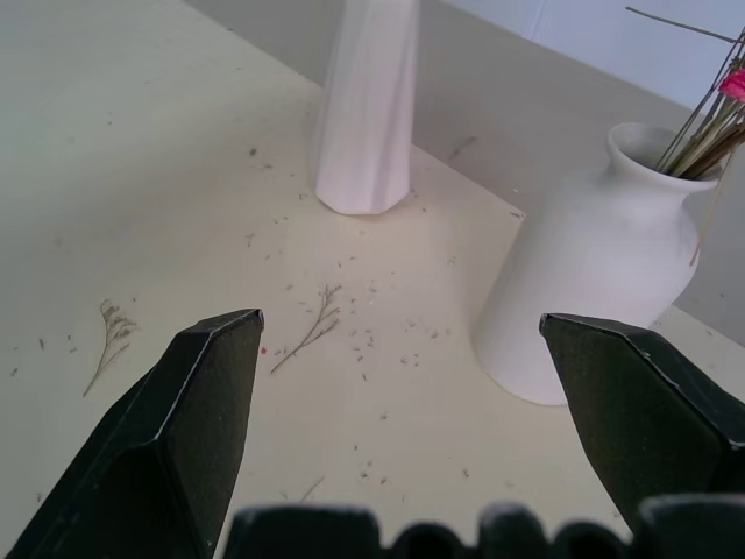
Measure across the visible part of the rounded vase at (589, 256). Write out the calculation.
Real size ≈ 6.7 cm
Opposite edges: (539, 210), (657, 319)
Apparent size = sqrt((657 - 539)^2 + (319 - 210)^2) = 161 px
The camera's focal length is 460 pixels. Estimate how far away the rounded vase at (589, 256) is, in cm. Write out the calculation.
Distance from the camera = focal length * real size / apparent size = 460 * 6.7 / 161 = 19.1 cm
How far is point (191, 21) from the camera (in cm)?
54.8
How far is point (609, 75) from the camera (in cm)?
61.9
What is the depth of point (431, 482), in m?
0.213
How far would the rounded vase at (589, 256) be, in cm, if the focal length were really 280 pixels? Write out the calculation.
Distance from the camera = focal length * real size / apparent size = 280 * 6.7 / 161 = 11.7 cm
